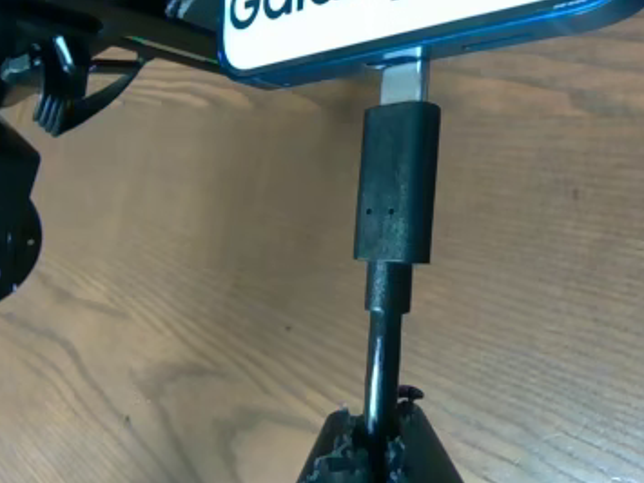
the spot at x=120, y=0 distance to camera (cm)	13
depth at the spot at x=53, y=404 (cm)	54
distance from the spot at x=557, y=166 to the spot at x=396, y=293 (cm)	21
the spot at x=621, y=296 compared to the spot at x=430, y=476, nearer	spot at x=430, y=476
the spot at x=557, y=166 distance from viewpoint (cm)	26
